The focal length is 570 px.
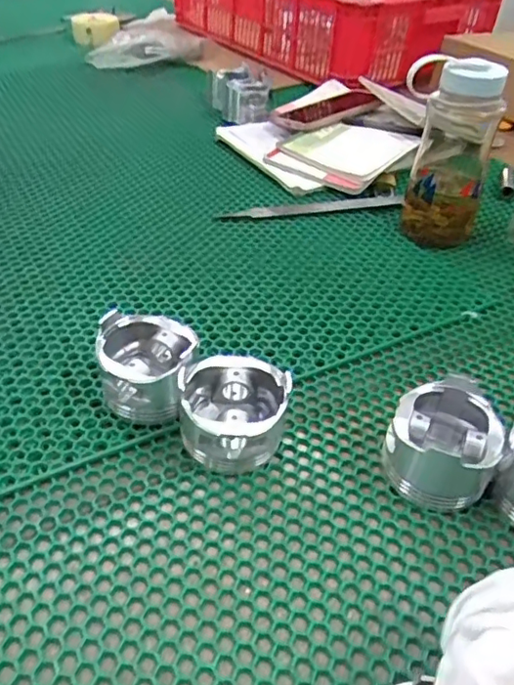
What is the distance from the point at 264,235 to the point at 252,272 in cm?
7.4

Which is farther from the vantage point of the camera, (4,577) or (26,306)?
(26,306)

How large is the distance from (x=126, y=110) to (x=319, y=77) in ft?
1.14

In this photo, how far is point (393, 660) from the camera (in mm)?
308

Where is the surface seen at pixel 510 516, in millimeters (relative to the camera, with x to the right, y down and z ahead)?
(166, 114, 373)

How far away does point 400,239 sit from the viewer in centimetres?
62.8

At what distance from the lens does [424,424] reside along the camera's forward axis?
15.06 inches

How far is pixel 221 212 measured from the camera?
0.66 meters

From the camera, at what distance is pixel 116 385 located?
1.326 ft

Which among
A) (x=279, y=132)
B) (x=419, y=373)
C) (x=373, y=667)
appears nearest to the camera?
(x=373, y=667)

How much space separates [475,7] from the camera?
0.93m

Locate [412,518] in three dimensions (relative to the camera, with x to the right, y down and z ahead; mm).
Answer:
(102, 115, 373)

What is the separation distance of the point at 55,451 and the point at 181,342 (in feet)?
0.38

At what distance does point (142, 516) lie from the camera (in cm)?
36.5

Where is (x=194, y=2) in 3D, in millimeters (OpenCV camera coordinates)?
(-126, -689, 1154)

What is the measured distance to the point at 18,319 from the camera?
0.50m

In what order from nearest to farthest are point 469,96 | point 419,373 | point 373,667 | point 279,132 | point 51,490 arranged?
point 373,667, point 51,490, point 419,373, point 469,96, point 279,132

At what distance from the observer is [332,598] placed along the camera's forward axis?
0.33m

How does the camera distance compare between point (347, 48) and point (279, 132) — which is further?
point (347, 48)

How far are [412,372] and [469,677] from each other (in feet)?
0.95

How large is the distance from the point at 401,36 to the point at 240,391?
2.690ft

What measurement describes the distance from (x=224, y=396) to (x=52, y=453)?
0.408 ft

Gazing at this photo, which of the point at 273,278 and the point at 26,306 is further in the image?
the point at 273,278
